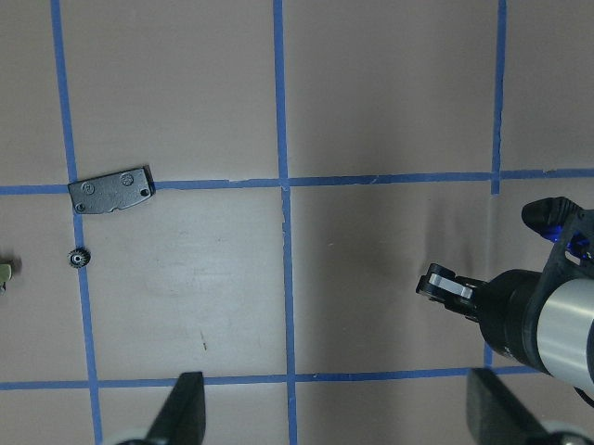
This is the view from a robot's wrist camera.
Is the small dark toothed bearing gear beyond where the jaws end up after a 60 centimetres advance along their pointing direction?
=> No.
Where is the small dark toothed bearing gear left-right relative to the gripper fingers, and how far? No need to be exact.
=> Looks like 27 centimetres left.
